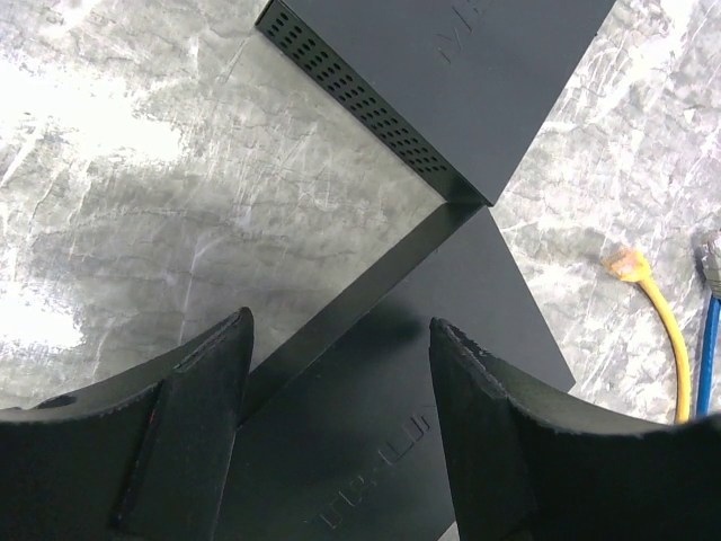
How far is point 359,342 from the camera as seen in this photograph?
145 mm

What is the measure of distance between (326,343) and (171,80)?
94 mm

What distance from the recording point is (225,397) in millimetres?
118

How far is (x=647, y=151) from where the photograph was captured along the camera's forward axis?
0.233m

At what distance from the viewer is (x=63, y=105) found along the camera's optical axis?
0.399 ft

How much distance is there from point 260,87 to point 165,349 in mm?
91

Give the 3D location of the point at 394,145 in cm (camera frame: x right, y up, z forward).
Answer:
(1.3, 4.7, 16.2)

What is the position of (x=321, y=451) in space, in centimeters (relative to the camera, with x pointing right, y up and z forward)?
(-1.2, -5.9, 14.5)

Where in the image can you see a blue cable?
(711, 328)

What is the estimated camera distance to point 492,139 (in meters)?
0.156

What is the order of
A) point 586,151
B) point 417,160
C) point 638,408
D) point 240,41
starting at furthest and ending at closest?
point 638,408, point 586,151, point 417,160, point 240,41

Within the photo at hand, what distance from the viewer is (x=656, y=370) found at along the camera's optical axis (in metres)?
0.267

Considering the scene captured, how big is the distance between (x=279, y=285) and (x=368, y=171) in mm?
53

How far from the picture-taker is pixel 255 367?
0.157 meters

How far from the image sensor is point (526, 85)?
0.159 metres

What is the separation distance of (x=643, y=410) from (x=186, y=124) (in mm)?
295

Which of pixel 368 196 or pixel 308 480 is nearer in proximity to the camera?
pixel 308 480

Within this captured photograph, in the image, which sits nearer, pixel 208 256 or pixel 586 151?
pixel 208 256
